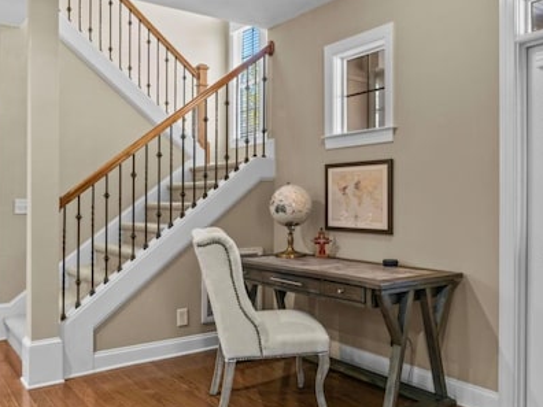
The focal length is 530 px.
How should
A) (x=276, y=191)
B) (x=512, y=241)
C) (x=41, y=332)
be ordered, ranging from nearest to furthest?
(x=512, y=241), (x=41, y=332), (x=276, y=191)

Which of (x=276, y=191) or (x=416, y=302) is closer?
(x=416, y=302)

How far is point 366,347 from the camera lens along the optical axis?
144 inches

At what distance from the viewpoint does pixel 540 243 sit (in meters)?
2.76

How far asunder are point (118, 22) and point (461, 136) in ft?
14.0

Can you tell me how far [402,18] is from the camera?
3388 millimetres

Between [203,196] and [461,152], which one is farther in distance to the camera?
[203,196]

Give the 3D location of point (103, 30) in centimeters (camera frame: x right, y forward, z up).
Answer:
(-183, 589, 188)

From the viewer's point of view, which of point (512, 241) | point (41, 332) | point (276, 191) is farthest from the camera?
point (276, 191)

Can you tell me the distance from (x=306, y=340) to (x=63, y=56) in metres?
3.55

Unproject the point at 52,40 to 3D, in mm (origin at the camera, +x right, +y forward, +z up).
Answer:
(-1427, 3516, 1062)

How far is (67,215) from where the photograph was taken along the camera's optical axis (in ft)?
15.9

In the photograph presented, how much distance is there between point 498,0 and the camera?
2.87 m

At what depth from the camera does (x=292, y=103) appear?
14.2 feet

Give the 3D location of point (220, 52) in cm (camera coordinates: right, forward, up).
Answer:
(-65, 684, 191)

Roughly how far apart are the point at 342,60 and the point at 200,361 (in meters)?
2.45

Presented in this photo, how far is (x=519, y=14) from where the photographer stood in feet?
9.17

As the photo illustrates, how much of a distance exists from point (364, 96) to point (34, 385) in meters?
2.98

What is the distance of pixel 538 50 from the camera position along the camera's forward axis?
2769 millimetres

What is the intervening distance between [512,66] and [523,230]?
0.86m

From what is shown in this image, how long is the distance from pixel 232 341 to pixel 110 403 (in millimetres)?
913

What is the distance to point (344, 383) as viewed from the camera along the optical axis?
3459 millimetres

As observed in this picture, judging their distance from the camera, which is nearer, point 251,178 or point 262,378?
point 262,378
